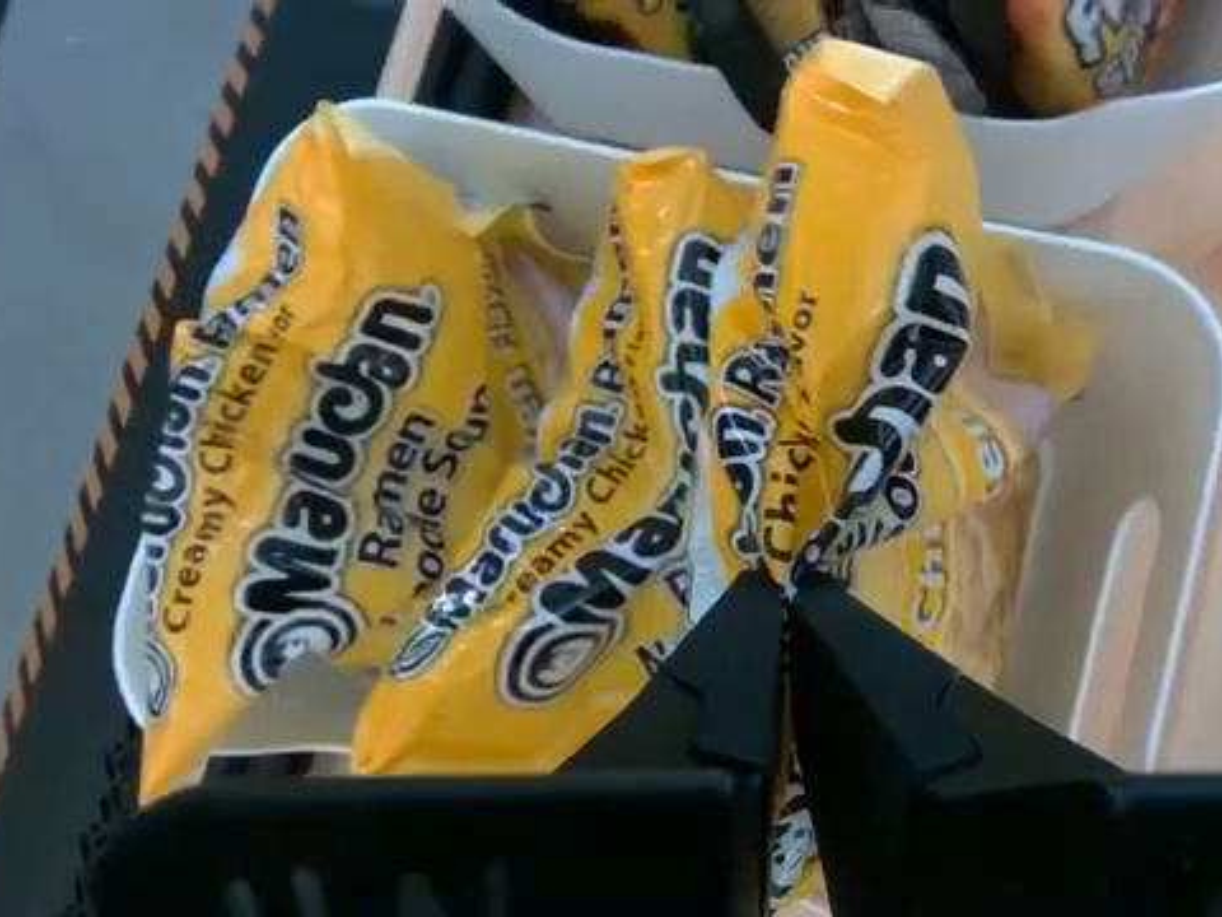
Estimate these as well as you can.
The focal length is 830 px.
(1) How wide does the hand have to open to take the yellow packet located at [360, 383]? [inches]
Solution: roughly 2.3 in
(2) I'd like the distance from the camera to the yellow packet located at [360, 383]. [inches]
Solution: roughly 6.0 in
